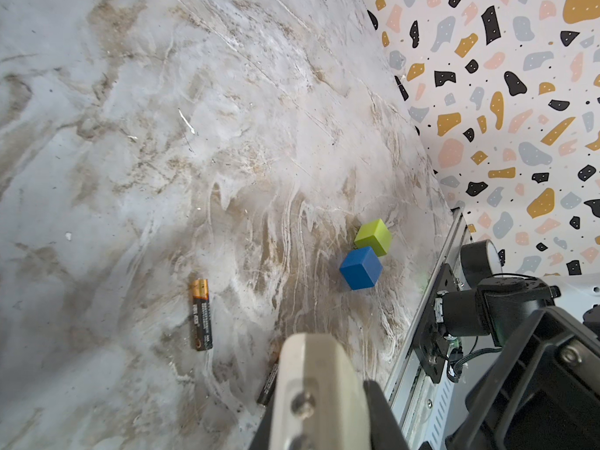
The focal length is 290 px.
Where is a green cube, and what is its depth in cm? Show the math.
Pixel: (374, 237)
Edge pixels: (359, 230), (390, 242)
Size in the image = sqrt((390 - 359)^2 + (242 - 230)^2) = 33 px
True size ≈ 3.9 cm
Depth = focal length * true size / size in the image = 290 * 3.9 / 33 = 34.3 cm
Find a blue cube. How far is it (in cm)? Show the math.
Pixel: (362, 266)
Edge pixels: (345, 277), (379, 260)
Size in the image = sqrt((379 - 345)^2 + (277 - 260)^2) = 38 px
True size ≈ 4.0 cm
Depth = focal length * true size / size in the image = 290 * 4.0 / 38 = 30.5 cm
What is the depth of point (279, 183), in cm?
28.3
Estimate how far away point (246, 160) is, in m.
0.26
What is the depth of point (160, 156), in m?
0.20
